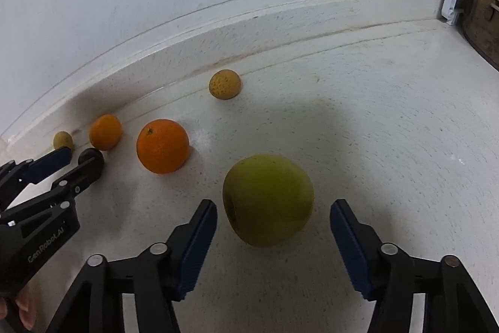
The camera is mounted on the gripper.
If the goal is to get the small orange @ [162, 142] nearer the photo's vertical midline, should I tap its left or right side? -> Left
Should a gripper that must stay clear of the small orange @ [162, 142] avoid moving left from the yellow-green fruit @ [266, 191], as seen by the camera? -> Yes
